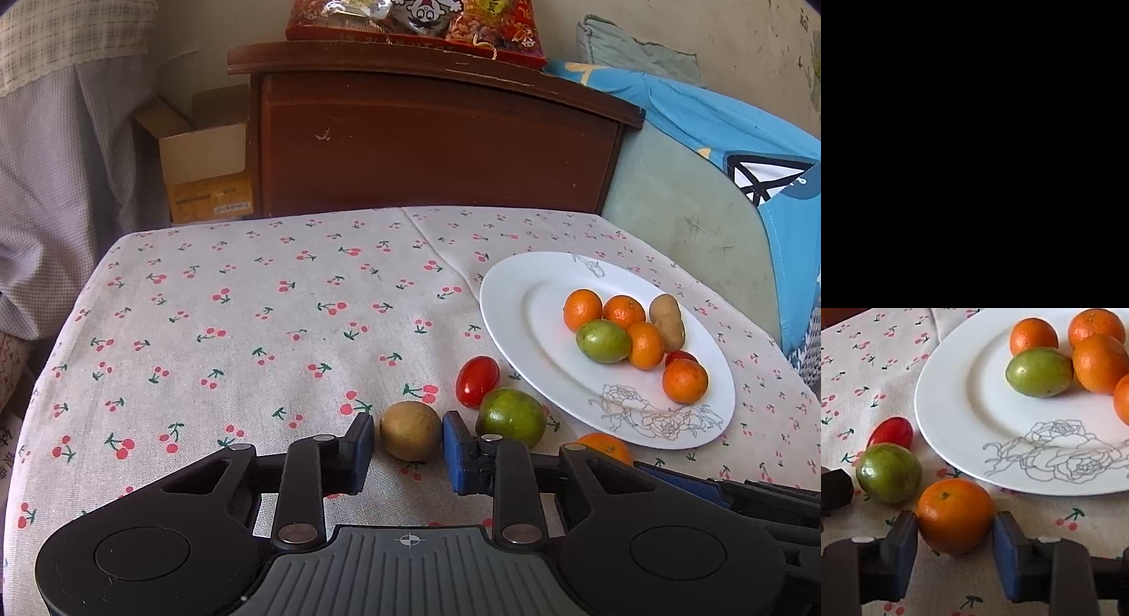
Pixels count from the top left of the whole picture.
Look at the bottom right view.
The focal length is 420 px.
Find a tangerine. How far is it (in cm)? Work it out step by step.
Pixel: (955, 516)
Edge pixels: (944, 479), (968, 552)
Size in pixels = √((968 − 944)² + (552 − 479)²) = 77 px
Actual size ≈ 2.7 cm
Depth = focal length × actual size / size in pixels = 420 × 2.7 / 77 = 14.7 cm
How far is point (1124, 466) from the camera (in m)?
0.158
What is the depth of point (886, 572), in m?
0.095
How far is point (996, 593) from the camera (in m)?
0.148
